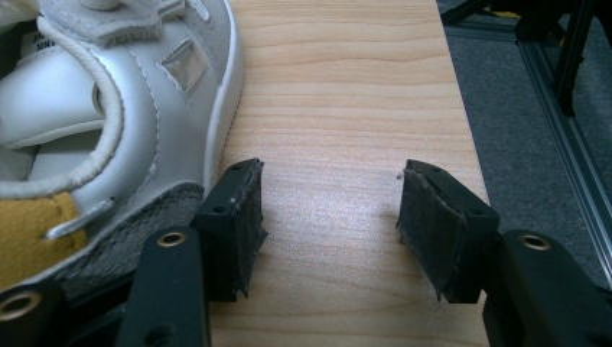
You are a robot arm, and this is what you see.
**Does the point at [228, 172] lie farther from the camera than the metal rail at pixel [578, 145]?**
No.

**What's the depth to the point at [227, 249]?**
0.067 m.

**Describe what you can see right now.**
My two black gripper fingers are open over a light wood-grain surface, with a white and grey shoe with a mustard-yellow patch on the left and grey carpet and dark framing beyond the surface's edge on the right.

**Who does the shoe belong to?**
I can't tell from the photo.

